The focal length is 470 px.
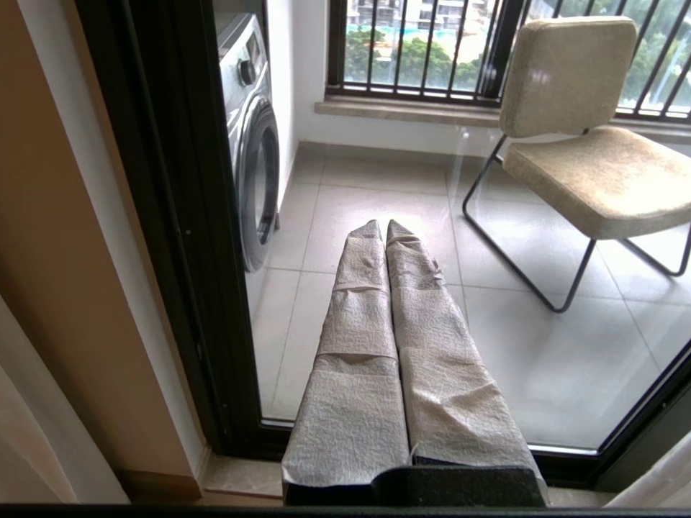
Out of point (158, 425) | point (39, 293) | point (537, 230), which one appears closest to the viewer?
point (39, 293)

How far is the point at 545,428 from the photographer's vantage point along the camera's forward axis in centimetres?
127.9

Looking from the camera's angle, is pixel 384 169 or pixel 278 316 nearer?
pixel 278 316

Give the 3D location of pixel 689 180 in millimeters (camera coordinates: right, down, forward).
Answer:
(1131, -259, 1550)

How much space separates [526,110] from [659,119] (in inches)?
37.74

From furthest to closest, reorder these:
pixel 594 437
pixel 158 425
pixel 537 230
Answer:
pixel 537 230 > pixel 594 437 > pixel 158 425

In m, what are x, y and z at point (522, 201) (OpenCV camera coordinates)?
(0.737, -0.233, 1.971)

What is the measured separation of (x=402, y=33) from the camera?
79.15 inches

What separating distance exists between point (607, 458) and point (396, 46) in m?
1.72

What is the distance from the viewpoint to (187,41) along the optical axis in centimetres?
55.9

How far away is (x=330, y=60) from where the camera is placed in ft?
6.70

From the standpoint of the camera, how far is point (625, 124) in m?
2.11

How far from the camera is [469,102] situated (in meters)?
2.13

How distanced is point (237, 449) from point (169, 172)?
76.2 cm

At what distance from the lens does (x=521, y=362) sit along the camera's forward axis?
1.45 metres

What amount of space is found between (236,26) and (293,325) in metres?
0.85

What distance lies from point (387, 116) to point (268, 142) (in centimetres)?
90.0

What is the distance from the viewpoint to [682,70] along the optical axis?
2.01m

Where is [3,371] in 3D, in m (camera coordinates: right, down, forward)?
(-0.443, 0.146, 0.604)

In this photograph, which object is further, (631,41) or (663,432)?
(631,41)

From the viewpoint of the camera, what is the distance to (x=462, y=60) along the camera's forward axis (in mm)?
2060

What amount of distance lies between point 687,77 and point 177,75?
225.7cm
